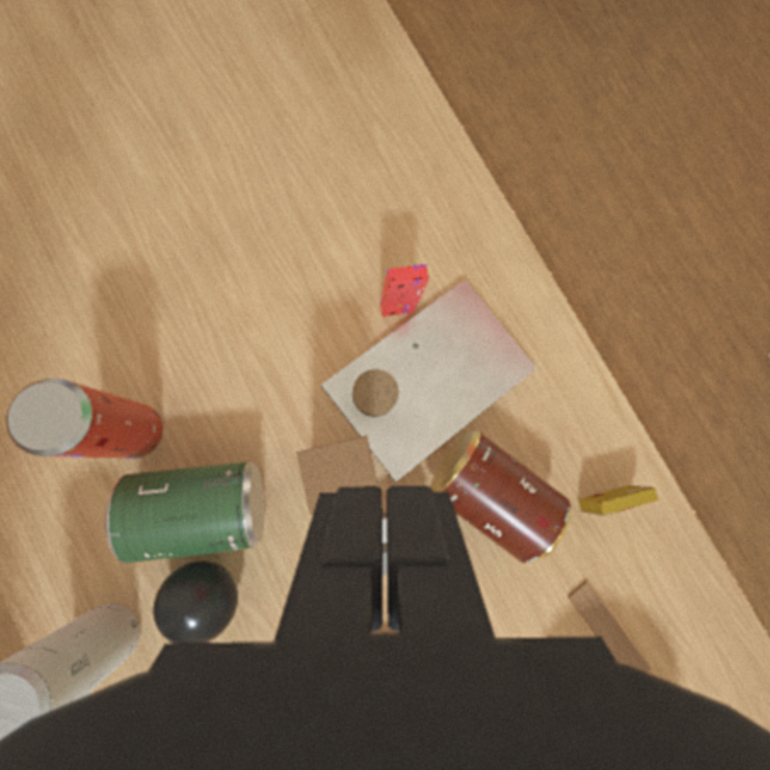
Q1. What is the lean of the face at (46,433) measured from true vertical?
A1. 90 degrees

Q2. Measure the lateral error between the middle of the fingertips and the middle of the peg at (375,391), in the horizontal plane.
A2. 3.2 in

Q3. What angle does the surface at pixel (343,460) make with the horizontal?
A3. 0 degrees

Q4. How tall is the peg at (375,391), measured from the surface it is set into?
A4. 0.8 in

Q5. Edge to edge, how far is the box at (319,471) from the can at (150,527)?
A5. 1.9 in

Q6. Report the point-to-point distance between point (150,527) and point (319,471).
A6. 6.2 in

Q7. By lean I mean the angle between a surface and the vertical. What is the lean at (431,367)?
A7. 90 degrees

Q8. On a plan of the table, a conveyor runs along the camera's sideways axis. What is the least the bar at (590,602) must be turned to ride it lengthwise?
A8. 54 degrees

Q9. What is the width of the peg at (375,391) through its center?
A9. 1.7 in

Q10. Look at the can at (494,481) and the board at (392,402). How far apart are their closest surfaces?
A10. 0.3 in

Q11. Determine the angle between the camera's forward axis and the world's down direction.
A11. 11 degrees

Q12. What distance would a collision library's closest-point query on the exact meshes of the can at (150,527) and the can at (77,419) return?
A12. 0.6 in

